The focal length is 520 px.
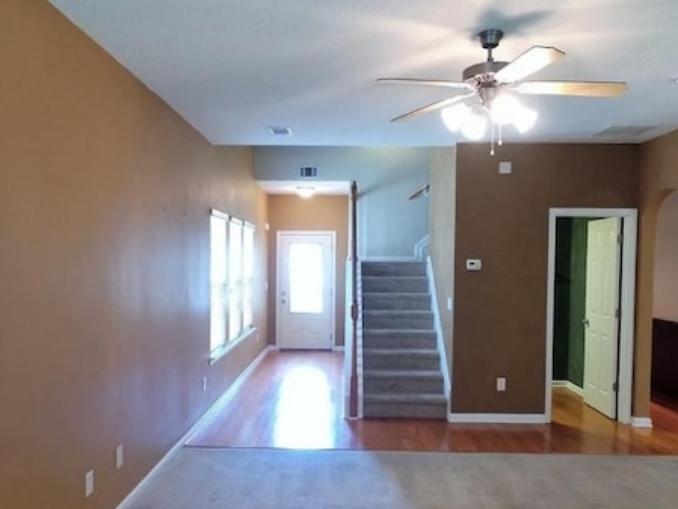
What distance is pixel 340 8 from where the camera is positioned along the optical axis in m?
2.30

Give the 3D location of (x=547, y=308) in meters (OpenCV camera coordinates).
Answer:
(1.97, 0.52, 4.97)

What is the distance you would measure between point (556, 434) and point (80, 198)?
4249 millimetres

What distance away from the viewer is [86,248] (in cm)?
259

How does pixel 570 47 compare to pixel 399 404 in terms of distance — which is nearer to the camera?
pixel 570 47

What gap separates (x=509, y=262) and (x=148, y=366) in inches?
131

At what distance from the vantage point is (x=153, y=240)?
11.5ft

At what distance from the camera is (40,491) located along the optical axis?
86.4 inches

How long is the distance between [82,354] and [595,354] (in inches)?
196

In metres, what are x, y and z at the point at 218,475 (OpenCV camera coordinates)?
(-0.84, 1.53, 3.59)

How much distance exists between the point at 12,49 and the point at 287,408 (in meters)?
4.10

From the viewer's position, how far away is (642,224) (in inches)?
195

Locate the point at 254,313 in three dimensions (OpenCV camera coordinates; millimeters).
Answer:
(-1235, 860, 7584)

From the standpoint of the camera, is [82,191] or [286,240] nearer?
[82,191]

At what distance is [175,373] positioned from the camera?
3975 millimetres

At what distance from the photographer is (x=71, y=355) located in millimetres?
2446

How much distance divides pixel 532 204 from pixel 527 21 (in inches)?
111

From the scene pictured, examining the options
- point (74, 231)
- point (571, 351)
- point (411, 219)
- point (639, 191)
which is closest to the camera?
point (74, 231)

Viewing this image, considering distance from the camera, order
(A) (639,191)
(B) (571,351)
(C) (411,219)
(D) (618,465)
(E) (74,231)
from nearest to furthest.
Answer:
1. (E) (74,231)
2. (D) (618,465)
3. (A) (639,191)
4. (B) (571,351)
5. (C) (411,219)

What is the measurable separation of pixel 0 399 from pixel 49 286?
519 millimetres

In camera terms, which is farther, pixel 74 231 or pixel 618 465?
pixel 618 465

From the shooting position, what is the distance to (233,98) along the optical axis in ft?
11.9

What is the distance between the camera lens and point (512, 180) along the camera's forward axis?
5000 millimetres
